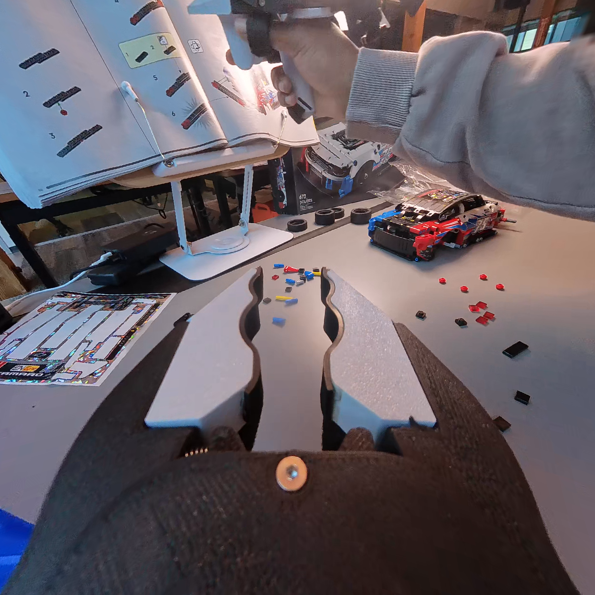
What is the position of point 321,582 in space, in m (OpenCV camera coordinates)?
(0.003, 0.042, 0.039)

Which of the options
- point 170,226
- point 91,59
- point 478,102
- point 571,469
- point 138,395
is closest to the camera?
point 138,395

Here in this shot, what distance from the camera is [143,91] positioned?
0.31 metres

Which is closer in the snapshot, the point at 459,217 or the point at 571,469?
the point at 571,469

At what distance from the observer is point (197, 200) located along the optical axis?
1.89 meters

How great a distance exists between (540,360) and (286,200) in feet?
1.80

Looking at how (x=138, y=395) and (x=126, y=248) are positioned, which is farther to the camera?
(x=126, y=248)

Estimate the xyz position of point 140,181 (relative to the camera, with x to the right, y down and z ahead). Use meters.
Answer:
(-0.200, -0.147, 0.326)

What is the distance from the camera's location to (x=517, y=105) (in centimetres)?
22.7

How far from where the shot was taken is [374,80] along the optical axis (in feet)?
0.86

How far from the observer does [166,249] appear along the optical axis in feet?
1.74

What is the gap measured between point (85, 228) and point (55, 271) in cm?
131.6

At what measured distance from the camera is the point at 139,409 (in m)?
0.07

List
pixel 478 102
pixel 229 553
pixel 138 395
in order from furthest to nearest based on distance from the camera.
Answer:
pixel 478 102, pixel 138 395, pixel 229 553

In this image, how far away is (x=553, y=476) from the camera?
0.531ft

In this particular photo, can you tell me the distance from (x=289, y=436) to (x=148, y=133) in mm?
372

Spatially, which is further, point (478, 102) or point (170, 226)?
point (170, 226)

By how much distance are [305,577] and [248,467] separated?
1.8 centimetres

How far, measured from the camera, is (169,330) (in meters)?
0.31

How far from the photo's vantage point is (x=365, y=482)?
0.162ft

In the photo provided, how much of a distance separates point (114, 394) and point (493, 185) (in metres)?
0.35

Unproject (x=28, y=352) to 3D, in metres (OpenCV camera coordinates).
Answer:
(-0.308, 0.063, 0.293)

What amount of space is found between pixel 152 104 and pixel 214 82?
101mm
